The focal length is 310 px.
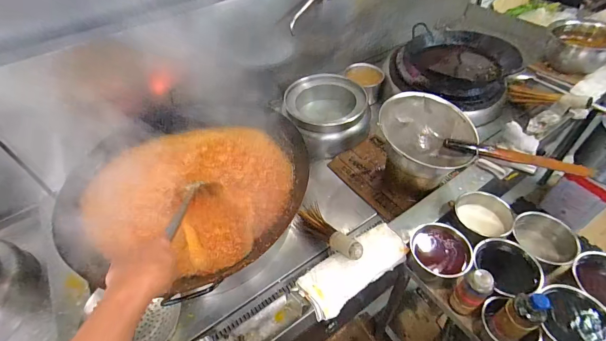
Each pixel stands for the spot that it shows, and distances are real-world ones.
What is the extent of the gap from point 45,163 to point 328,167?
3.249 feet

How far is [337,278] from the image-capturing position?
83.3 cm

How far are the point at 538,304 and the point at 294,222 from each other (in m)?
0.66

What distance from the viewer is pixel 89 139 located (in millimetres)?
1091

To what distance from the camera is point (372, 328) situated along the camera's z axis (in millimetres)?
1424

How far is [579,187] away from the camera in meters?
1.71

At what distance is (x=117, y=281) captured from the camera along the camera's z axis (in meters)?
0.42

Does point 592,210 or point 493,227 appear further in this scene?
point 592,210

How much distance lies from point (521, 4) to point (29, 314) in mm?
2938

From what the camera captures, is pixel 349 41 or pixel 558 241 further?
pixel 349 41

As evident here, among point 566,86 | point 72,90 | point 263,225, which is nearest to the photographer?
point 263,225

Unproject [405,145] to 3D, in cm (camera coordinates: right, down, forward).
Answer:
(31.9, -7.8, 96.2)

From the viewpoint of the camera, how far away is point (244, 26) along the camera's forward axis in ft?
3.74

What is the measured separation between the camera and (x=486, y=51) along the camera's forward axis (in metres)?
1.34

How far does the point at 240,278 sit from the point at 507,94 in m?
1.43

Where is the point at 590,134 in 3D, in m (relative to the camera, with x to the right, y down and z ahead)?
(1.531, -0.191, 1.656)

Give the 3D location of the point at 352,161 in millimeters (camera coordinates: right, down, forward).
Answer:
(192, -35, 1193)

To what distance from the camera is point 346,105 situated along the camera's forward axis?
128.7cm

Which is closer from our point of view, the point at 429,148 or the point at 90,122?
the point at 429,148

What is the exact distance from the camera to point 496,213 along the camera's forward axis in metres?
0.93

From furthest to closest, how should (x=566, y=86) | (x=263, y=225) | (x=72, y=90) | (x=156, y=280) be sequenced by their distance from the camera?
(x=566, y=86)
(x=72, y=90)
(x=263, y=225)
(x=156, y=280)

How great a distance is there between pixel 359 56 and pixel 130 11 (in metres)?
1.07
